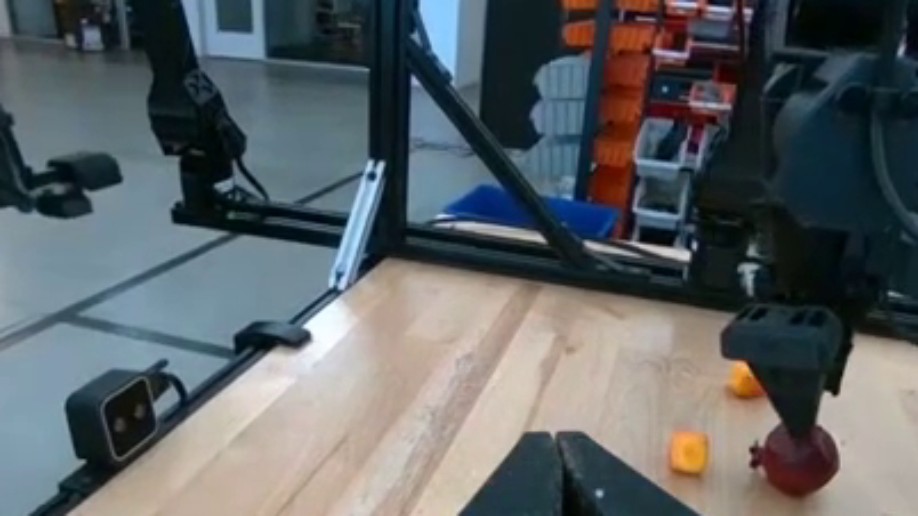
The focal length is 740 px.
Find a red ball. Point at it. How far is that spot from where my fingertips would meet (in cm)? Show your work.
Where the fingertips would meet: at (550, 464), depth ≈ 10.9 cm
Red ball: at (798, 460), depth ≈ 47.5 cm
Forward = object depth − fingertip depth = 47.5 − 10.9 = 36.6 cm
Right of the fingertips ≈ 19.5 cm
Down from the fingertips ≈ 6.0 cm
Straight-line distance = √(forward² + right² + down²) = √(36.6² + 19.5² + 6.0²) = 41.9 cm
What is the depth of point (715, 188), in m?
0.706
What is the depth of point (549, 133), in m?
2.987
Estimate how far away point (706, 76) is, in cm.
242.9
